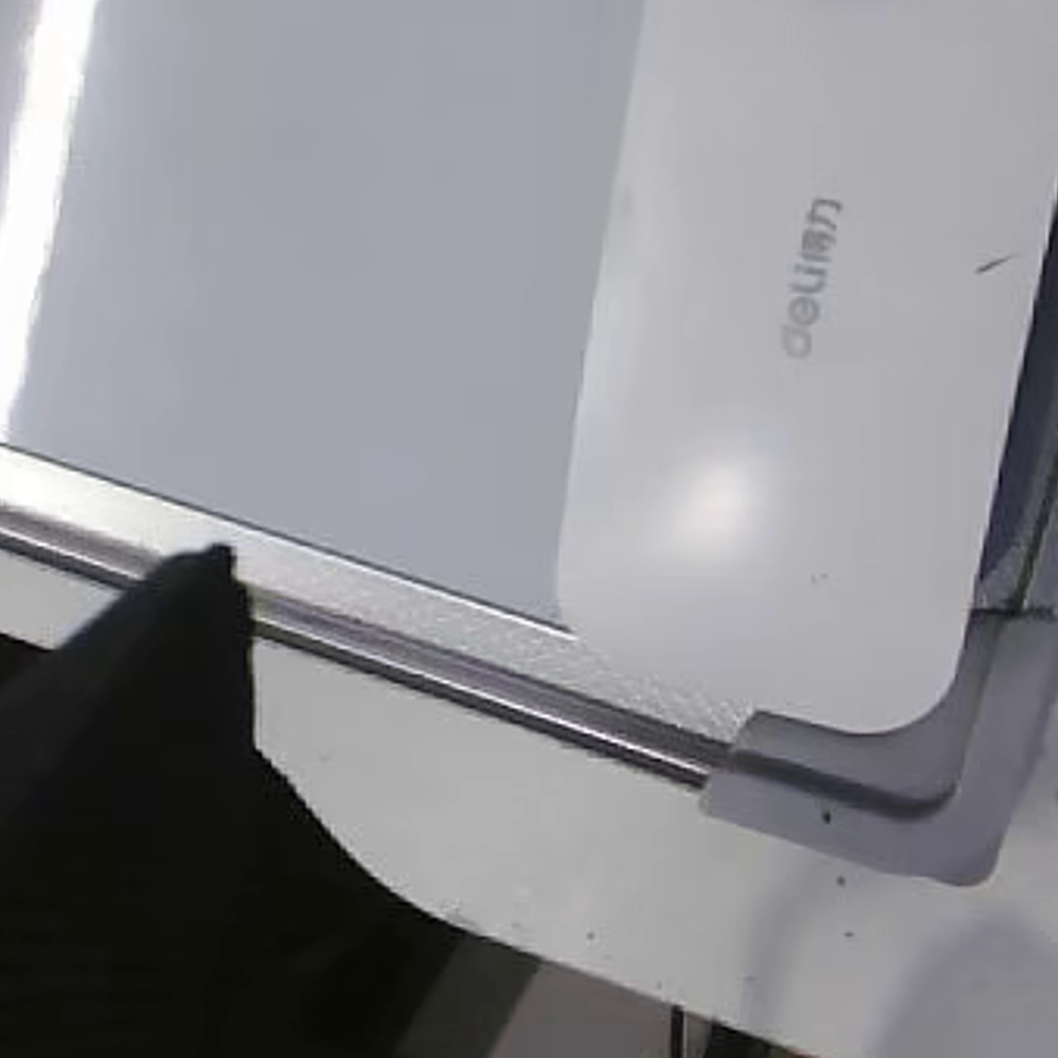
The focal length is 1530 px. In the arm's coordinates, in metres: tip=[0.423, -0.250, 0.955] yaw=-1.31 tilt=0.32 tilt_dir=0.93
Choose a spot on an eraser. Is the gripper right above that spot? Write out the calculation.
Eraser: pixel (834, 266)
Where the gripper would land: (787, 369)
Offset right in the image ≈ 0.007 m
Offset up in the image ≈ 0.016 m
Image right, in the arm's axes = (cos(yaw), sin(yaw)) = (cos(-1.31), sin(-1.31)) = (0.258, -0.966)
Image up, in the arm's axes = (-sin(yaw), cos(yaw)) = (0.966, 0.258)
Move = offset right × image right + offset up × image up = 0.007 × (0.258, -0.966) + 0.016 × (0.966, 0.258) = (0.017, -0.003) m
New position = tip + move = (0.423, -0.250) + (0.017, -0.003) = (0.440, -0.253) m
Length of the move = √(0.017² + (-0.003)²) = 0.017 m
Lined up (within 0.02 m)? 0.017 < 0.02, so yes
